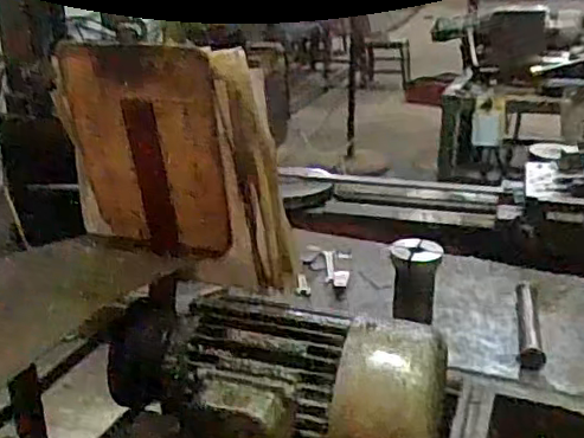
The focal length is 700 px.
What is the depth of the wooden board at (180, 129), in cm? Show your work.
Endpoints: (143, 45), (143, 241)
Real span ≈ 24.3 cm
Apparent span = 241 - 45 = 196 px
Distance from the camera = focal length × real span / apparent span = 700 × 24.3 / 196 = 86.8 cm
